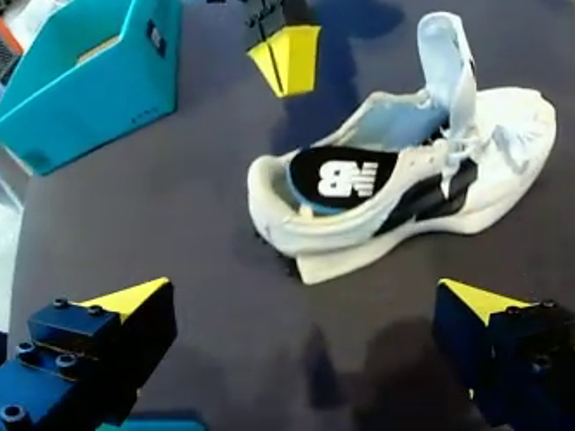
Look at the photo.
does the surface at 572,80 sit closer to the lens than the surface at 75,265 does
yes
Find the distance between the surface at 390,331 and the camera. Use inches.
11.3 inches
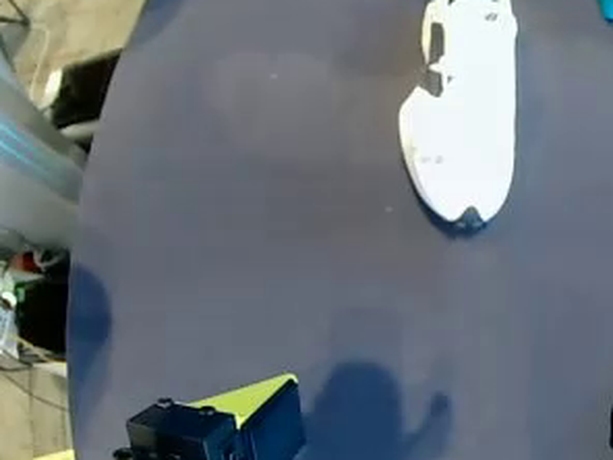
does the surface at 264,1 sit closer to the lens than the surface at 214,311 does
no
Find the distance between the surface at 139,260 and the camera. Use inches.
17.6 inches
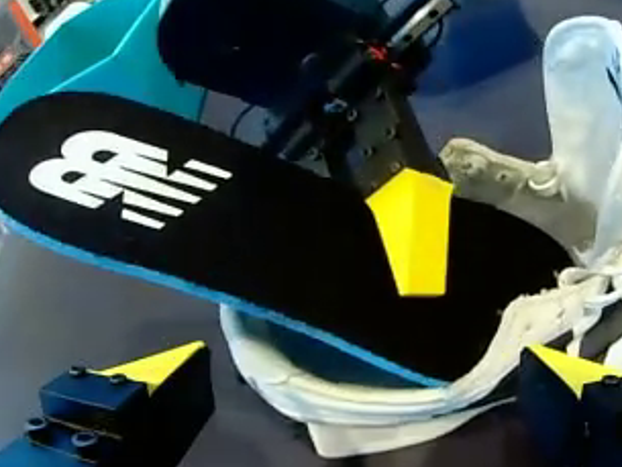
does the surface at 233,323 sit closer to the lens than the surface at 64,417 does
no
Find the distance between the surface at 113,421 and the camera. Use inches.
2.6 inches
